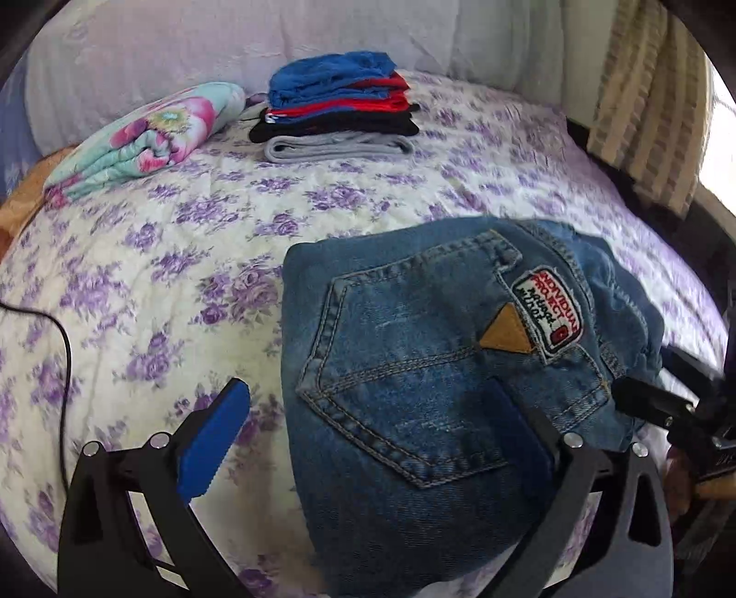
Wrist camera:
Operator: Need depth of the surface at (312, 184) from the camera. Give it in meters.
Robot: ~0.318 m
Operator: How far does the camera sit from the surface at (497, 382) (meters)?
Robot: ~0.097 m
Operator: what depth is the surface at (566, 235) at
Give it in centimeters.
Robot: ~14.0 cm
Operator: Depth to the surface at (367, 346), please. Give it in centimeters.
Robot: ~11.4 cm
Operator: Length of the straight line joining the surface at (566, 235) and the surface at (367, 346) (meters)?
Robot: ~0.141 m
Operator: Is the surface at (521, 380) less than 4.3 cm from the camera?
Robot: No
